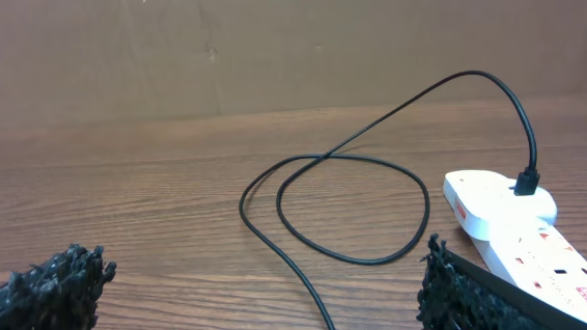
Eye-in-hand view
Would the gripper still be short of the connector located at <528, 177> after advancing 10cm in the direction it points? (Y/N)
Y.
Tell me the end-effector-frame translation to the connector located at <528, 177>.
Right by 0.212m, down by 0.068m, forward by 0.163m.
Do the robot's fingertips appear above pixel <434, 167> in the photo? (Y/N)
N.
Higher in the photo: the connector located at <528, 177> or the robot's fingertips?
The connector located at <528, 177>.
